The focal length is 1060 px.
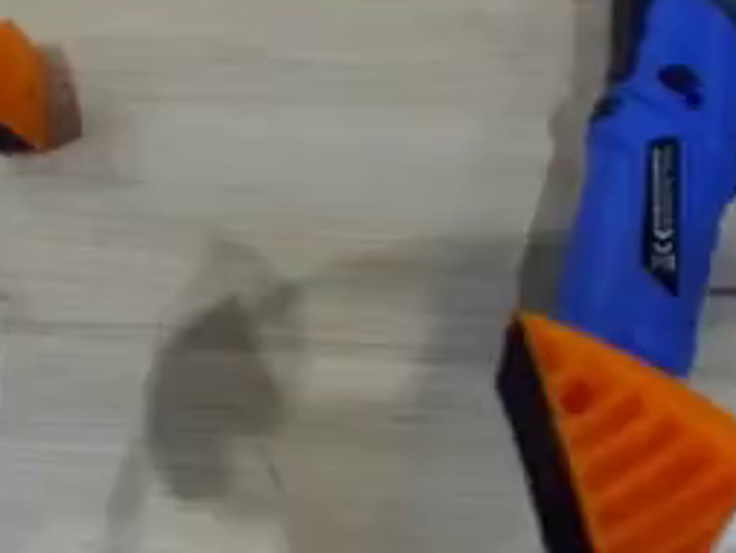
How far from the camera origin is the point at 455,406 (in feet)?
1.30

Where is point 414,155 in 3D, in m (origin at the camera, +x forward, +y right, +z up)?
(0.399, 0.016, 0.045)

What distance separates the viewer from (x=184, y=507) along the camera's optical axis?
388 millimetres

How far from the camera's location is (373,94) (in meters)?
0.40

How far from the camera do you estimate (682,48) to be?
0.37m

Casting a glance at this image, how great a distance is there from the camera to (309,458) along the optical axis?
392 millimetres

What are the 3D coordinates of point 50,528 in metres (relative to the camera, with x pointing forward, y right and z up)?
(0.384, -0.118, -0.094)

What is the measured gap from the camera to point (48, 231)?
1.277ft

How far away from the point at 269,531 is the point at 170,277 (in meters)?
0.10

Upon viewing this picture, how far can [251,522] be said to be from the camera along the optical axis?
1.277ft

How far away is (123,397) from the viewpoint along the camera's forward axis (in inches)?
15.28

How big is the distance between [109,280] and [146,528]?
93 millimetres

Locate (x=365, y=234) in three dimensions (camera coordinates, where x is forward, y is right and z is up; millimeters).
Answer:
(397, -2, 16)

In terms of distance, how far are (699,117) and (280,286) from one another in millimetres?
153

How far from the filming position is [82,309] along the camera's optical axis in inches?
15.30

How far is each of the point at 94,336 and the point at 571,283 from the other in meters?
0.17

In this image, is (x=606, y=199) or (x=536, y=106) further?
(x=536, y=106)

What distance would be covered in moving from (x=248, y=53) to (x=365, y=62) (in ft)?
0.14

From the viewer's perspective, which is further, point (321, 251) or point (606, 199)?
point (321, 251)

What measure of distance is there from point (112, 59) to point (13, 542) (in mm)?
185
